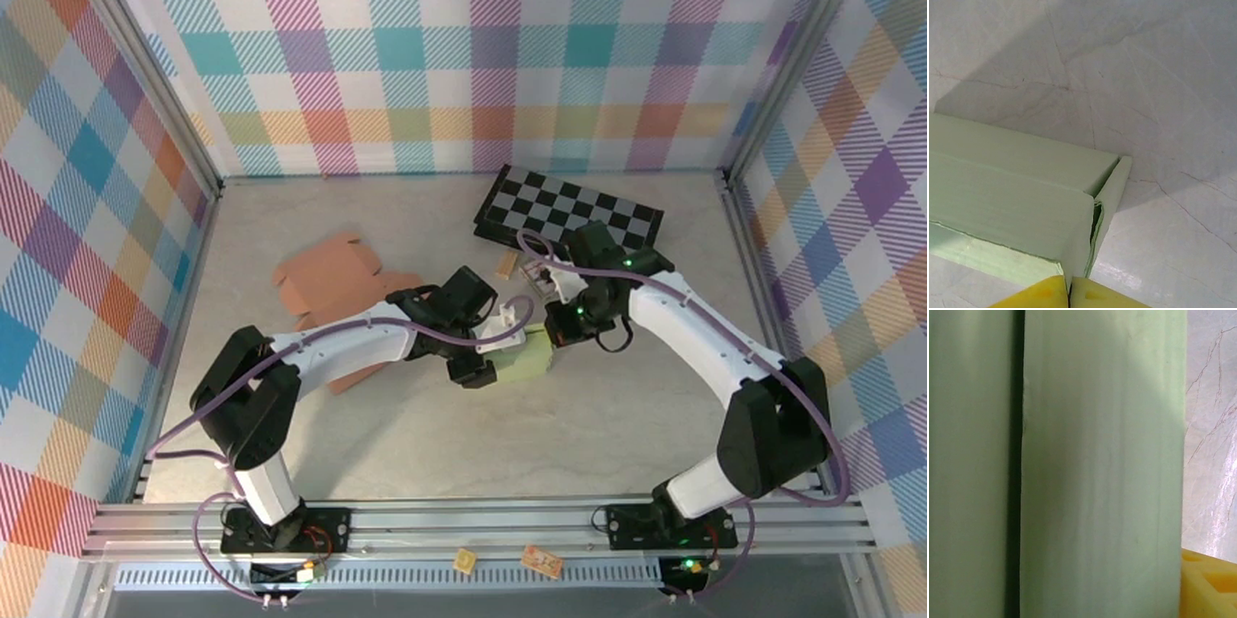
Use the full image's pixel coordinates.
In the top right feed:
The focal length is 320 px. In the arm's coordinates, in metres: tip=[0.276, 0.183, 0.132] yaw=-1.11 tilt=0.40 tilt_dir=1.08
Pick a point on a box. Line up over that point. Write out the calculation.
Box: at (971, 192)
Where the gripper would land: (1110, 207)
Gap right in the image ≈ -0.037 m
Gap up in the image ≈ 0.027 m
Image right, in the arm's axes = (cos(yaw), sin(yaw)) = (cos(-1.11), sin(-1.11)) = (0.445, -0.896)
Image up, in the arm's axes = (-sin(yaw), cos(yaw)) = (0.896, 0.445)
Move = gap right · image right + gap up · image up = -0.037 · (0.445, -0.896) + 0.027 · (0.896, 0.445) = (0.008, 0.045) m
Target = tip + move = (0.276, 0.183) + (0.008, 0.045) = (0.284, 0.228) m
Length of the move = √(0.008² + 0.045²) = 0.046 m
Lined up already (within 0.02 m)? 0.046 ≥ 0.02, so no
